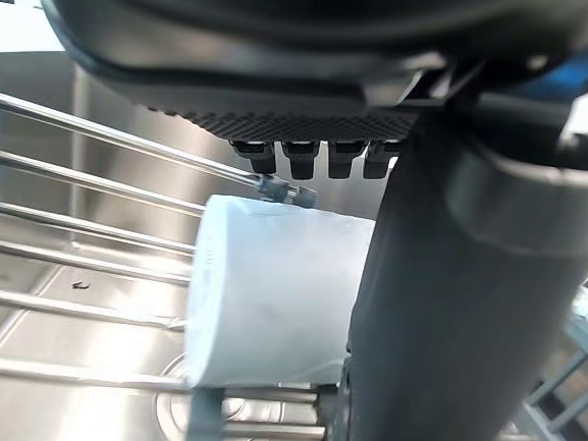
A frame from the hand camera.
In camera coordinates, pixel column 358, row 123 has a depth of 6cm.
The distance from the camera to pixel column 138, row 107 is 32cm.
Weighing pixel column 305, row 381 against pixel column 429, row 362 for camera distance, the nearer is pixel column 429, row 362.
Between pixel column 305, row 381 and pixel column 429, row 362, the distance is 6cm.
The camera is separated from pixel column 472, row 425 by 6cm.
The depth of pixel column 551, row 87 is 4cm.
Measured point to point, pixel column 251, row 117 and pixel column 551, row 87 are 5cm apart.
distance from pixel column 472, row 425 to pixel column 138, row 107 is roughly 36cm
